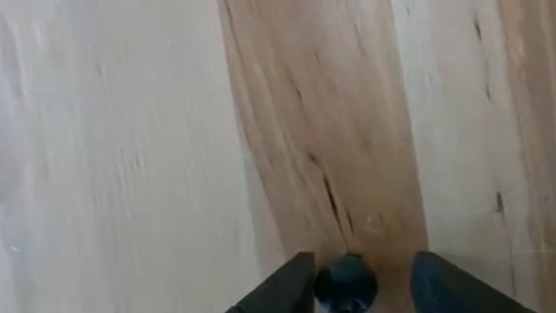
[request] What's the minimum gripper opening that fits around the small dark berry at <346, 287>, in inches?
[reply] 0.6
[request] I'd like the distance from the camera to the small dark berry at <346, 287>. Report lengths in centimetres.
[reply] 10.3
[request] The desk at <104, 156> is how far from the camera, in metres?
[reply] 0.111
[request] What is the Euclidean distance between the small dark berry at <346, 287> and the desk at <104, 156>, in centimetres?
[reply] 7.1
